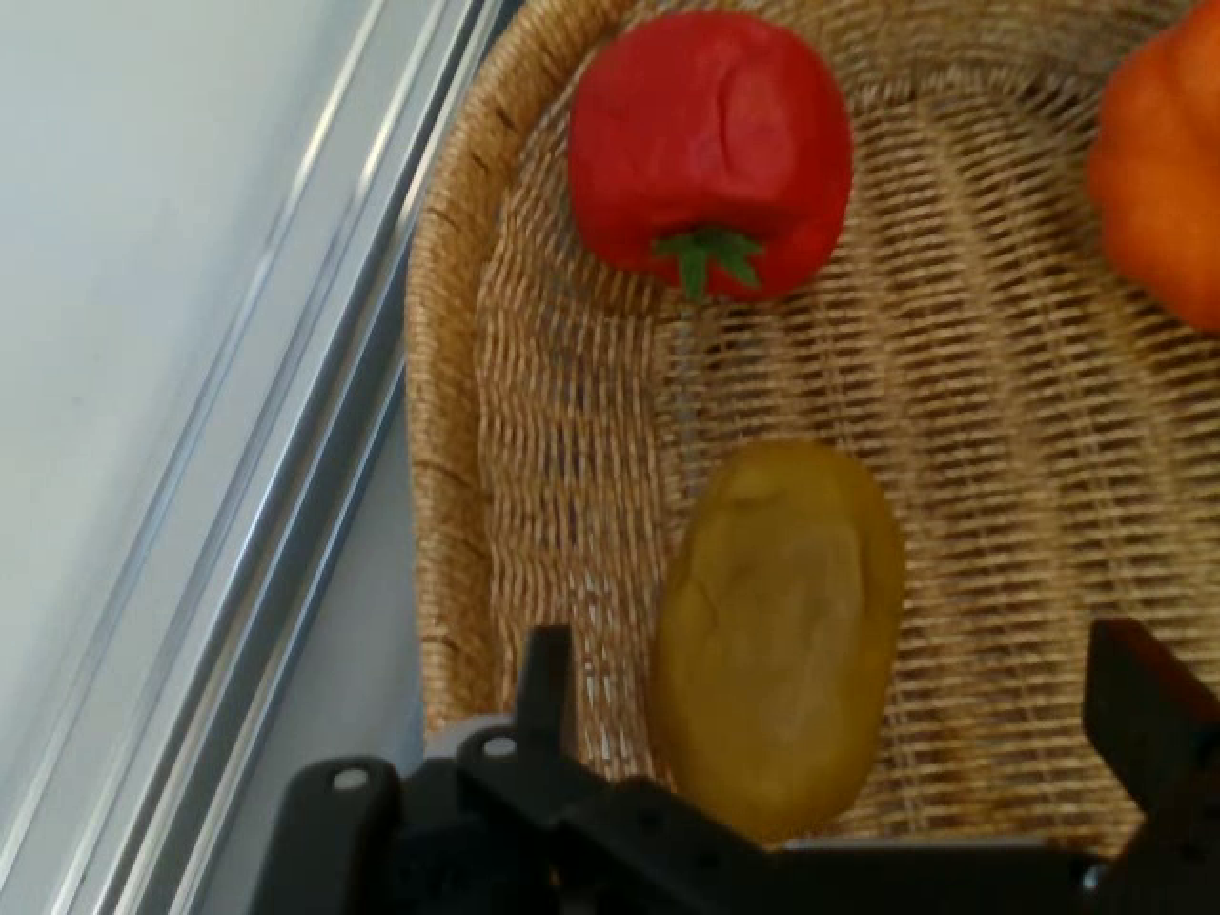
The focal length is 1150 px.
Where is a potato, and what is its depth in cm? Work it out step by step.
Pixel: (780, 633)
Opposite edges: (655, 618), (891, 663)
Size in the image = √((891 − 655)² + (663 − 618)²) = 240 px
True size ≈ 5.2 cm
Distance from the camera = focal length × true size ÷ size in the image = 1150 × 5.2 ÷ 240 = 24.9 cm
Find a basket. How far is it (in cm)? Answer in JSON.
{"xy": [488, 475], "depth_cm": 29.9}
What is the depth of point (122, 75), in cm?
48.1
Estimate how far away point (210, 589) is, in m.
0.405
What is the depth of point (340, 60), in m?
0.474
